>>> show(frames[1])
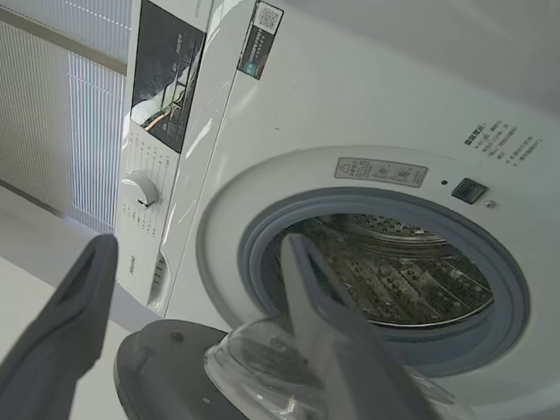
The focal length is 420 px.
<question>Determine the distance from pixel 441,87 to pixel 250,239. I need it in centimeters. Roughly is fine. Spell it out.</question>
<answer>Twenty-eight centimetres</answer>
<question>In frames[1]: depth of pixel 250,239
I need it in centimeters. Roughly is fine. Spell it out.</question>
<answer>Fifty-four centimetres</answer>
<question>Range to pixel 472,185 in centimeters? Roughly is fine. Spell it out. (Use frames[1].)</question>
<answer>Forty-two centimetres</answer>
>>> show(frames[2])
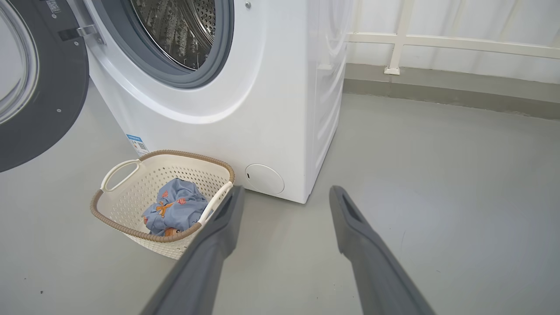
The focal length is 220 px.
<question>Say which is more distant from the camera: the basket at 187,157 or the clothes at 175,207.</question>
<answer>The basket</answer>
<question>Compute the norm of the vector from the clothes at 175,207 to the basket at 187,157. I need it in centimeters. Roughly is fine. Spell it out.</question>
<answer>Sixteen centimetres</answer>
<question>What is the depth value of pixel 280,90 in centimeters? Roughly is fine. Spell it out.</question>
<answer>Thirty-six centimetres</answer>
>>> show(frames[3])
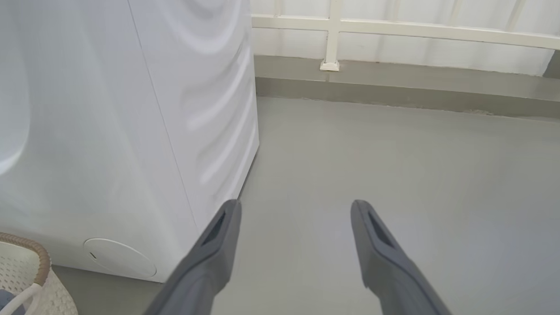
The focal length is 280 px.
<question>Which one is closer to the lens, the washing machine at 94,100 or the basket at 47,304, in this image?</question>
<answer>The washing machine</answer>
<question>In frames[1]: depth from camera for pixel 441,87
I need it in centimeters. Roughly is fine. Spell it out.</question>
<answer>Thirty-five centimetres</answer>
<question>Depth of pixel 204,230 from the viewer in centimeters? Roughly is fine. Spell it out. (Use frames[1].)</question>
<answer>Fifty-four centimetres</answer>
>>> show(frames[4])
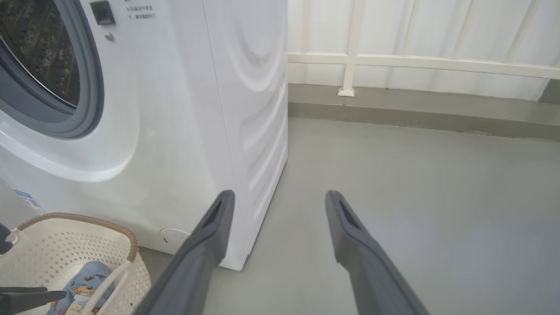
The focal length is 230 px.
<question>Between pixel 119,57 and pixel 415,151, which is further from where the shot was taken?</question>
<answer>Pixel 415,151</answer>
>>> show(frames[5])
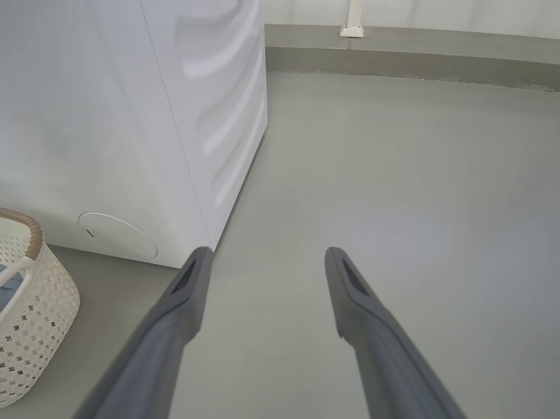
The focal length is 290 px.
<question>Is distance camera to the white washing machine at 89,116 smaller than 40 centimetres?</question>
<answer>Yes</answer>
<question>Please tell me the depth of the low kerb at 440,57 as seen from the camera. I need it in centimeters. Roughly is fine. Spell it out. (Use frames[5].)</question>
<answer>Eighty-five centimetres</answer>
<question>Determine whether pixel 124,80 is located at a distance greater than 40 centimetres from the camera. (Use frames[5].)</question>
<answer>No</answer>
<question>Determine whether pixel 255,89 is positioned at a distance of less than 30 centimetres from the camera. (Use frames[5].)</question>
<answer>No</answer>
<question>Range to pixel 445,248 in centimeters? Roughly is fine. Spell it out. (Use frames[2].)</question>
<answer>Forty-five centimetres</answer>
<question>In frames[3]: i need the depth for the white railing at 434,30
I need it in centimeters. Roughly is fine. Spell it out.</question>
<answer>Eighty-eight centimetres</answer>
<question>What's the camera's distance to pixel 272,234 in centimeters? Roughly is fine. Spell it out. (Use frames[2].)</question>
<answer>Fifty-one centimetres</answer>
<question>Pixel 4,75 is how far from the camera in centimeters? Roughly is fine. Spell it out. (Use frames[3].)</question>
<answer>Twenty-five centimetres</answer>
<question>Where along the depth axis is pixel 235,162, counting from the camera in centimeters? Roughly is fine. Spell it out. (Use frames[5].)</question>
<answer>Forty-seven centimetres</answer>
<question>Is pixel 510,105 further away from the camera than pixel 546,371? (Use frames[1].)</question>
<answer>No</answer>
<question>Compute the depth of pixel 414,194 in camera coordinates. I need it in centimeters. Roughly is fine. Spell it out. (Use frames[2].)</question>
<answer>Fifty-seven centimetres</answer>
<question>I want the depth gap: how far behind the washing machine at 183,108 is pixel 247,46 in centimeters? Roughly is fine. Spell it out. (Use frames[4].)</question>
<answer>Nine centimetres</answer>
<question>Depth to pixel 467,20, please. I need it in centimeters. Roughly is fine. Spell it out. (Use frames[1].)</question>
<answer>Forty-two centimetres</answer>
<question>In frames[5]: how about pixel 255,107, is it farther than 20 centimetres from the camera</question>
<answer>Yes</answer>
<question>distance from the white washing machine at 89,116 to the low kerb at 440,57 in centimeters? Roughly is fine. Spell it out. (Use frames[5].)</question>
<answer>Ninety-five centimetres</answer>
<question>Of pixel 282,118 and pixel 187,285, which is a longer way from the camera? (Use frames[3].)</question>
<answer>Pixel 282,118</answer>
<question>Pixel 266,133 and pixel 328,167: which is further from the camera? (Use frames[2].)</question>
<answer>Pixel 328,167</answer>
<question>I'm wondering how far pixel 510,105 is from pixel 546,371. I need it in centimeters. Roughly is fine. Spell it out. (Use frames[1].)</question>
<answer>Thirty-six centimetres</answer>
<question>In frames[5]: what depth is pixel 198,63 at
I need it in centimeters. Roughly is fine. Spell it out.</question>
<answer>Twenty-nine centimetres</answer>
